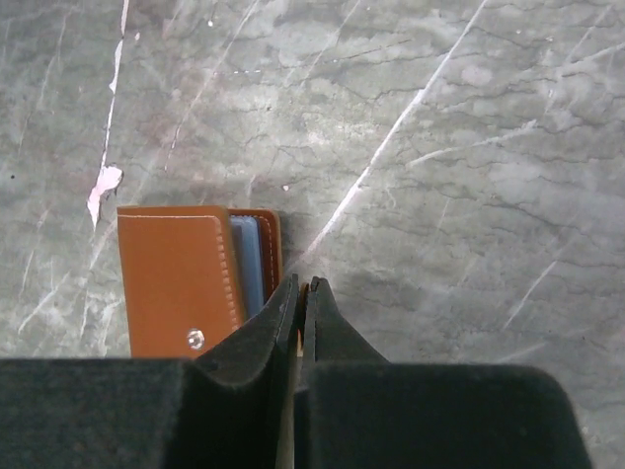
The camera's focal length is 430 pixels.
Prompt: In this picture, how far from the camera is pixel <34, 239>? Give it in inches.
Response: 8.8 inches

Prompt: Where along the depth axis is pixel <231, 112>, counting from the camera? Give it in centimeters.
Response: 18.1 centimeters

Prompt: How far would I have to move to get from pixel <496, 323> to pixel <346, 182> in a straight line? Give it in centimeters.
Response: 7.9 centimeters

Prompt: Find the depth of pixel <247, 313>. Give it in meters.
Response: 0.157 meters

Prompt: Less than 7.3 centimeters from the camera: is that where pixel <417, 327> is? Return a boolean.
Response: false

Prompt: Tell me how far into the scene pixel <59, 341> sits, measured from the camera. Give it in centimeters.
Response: 22.8 centimeters

